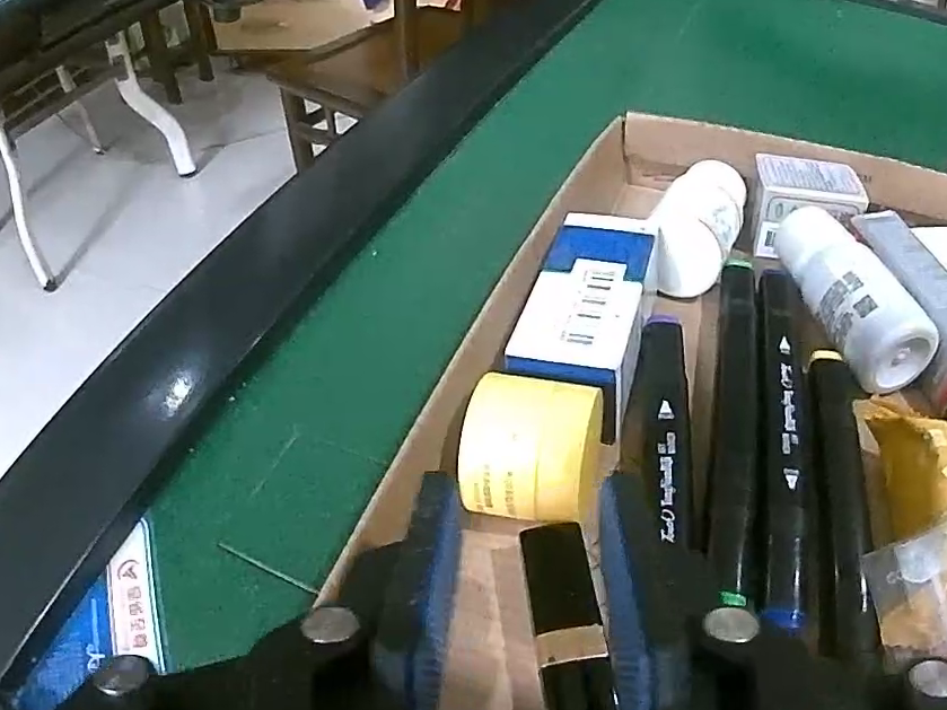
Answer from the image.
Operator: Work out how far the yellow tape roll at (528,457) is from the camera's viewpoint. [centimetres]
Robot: 17.4 centimetres
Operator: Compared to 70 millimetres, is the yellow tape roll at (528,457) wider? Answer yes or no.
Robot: no
